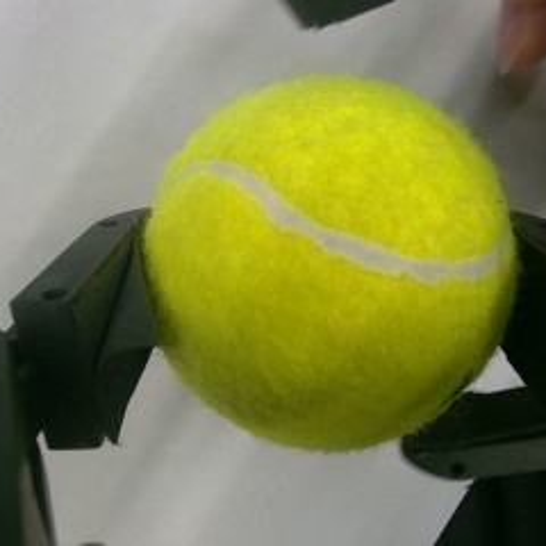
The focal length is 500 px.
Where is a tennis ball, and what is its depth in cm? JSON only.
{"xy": [328, 244], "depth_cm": 6.1}
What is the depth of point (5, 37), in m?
0.140
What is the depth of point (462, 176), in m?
0.071
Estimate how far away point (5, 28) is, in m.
0.140
